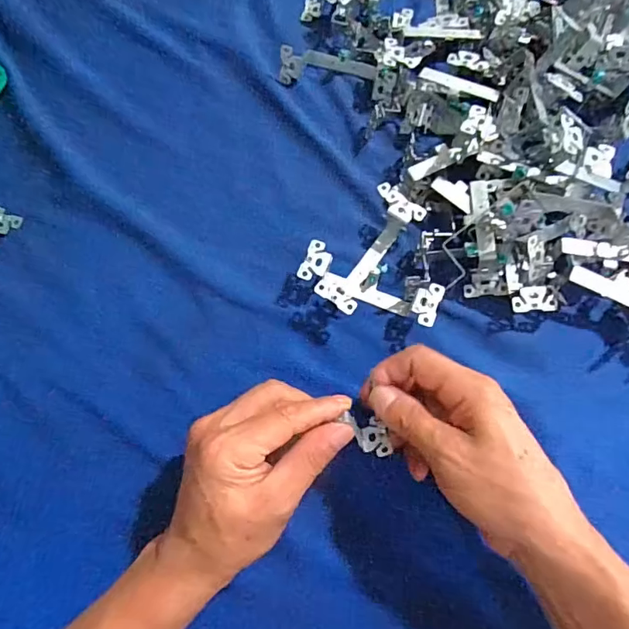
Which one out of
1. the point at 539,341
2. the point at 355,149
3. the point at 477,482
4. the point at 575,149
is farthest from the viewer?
the point at 355,149

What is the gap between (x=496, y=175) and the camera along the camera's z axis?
0.39 m

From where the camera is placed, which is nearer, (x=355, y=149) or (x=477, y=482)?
(x=477, y=482)

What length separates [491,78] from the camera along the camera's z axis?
0.41 m

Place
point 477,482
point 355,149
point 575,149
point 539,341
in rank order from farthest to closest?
point 355,149
point 539,341
point 575,149
point 477,482

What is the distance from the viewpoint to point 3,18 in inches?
18.24

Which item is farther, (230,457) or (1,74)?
(1,74)

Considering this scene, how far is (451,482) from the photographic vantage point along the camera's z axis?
26.5 cm

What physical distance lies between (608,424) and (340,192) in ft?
0.91

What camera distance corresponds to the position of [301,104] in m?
0.43

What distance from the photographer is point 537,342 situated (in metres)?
0.37

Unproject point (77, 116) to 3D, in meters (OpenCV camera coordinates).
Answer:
(-0.215, -0.180, 0.434)

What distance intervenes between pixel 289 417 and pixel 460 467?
9.8 cm

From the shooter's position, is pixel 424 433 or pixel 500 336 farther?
pixel 500 336

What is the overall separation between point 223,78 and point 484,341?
336 millimetres

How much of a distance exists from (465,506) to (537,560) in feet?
0.14

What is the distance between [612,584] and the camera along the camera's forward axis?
23.4 centimetres

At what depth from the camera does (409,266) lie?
0.39 meters

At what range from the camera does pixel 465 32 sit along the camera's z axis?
16.22 inches

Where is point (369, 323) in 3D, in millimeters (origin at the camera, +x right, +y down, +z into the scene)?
(44, 7, 375)

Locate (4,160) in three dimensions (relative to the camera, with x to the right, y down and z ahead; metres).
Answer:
(-0.275, -0.136, 0.423)

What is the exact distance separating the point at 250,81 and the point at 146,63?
104mm

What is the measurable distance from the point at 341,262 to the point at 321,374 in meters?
0.09
